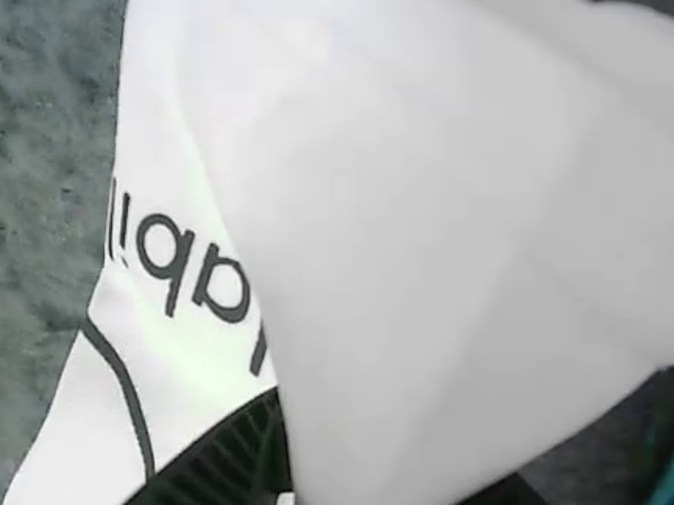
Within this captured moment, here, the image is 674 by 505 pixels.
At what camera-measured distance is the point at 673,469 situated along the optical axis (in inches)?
8.36

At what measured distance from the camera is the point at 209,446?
4.26 inches

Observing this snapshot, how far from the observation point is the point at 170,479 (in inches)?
3.94

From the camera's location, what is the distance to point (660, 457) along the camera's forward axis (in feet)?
0.735

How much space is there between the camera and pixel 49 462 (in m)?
0.238

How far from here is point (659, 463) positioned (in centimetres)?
22.5

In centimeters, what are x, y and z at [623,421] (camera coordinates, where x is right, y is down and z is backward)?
(9.2, 5.4, -22.2)

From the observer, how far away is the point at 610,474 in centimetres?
22.7

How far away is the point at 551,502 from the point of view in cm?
23.2

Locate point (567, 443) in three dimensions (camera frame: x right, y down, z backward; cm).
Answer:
(7.5, 6.3, -22.6)

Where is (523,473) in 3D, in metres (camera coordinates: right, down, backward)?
(0.062, 0.073, -0.230)

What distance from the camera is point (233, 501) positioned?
0.099m
